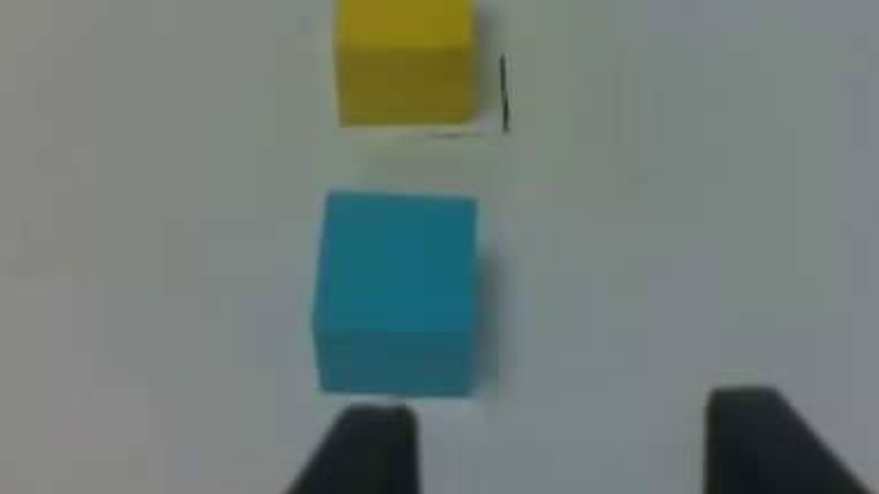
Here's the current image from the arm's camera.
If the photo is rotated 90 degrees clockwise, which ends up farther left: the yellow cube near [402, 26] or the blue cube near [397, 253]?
the blue cube
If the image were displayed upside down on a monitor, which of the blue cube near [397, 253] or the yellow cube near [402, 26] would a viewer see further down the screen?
the yellow cube
